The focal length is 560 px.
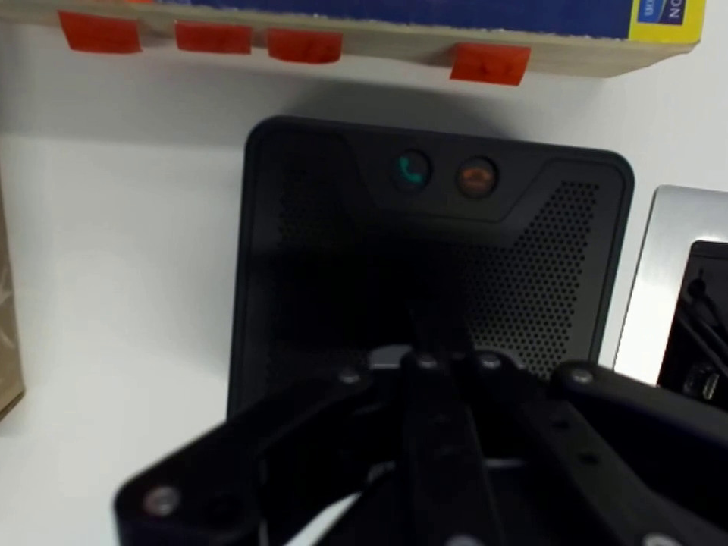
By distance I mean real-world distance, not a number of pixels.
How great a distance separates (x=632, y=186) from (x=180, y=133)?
16.3cm

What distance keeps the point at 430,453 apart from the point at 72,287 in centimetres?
19.2

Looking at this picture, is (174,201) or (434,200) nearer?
(434,200)

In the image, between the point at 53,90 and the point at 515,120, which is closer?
the point at 53,90

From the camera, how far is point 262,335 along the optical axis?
0.165 metres

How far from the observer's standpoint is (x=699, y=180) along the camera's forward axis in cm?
25.4

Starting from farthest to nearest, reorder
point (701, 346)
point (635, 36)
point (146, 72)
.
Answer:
1. point (701, 346)
2. point (146, 72)
3. point (635, 36)

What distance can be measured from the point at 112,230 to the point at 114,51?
0.233 feet

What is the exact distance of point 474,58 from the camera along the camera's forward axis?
0.197 meters

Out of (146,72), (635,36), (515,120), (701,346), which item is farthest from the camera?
(701,346)

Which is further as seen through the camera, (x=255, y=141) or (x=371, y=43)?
(x=371, y=43)

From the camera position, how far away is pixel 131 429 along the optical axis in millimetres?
244

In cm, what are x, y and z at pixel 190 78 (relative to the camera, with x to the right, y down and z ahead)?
(-6.8, -7.6, 21.4)

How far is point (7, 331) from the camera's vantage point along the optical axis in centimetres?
21.5

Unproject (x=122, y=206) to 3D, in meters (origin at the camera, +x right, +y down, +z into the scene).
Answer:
(-0.099, -0.027, 0.222)

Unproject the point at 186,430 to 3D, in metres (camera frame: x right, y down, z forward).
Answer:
(-0.081, 0.072, 0.248)

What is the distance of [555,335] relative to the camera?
0.180 meters

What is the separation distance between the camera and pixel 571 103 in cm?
23.8

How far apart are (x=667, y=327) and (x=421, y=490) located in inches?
9.08

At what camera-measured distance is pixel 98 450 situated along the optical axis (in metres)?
0.244

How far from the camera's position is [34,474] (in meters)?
0.243

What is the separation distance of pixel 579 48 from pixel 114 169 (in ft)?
0.583
